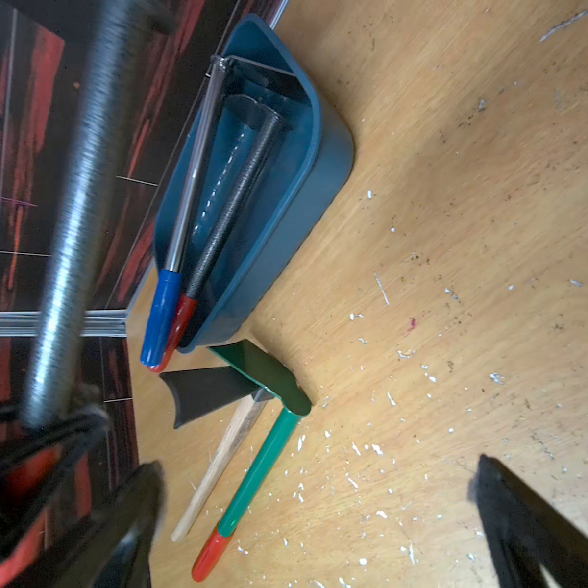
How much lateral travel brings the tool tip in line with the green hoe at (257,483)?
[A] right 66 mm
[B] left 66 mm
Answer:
[B] left 66 mm
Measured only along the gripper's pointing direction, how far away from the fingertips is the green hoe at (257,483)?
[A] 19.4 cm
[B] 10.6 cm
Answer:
[A] 19.4 cm
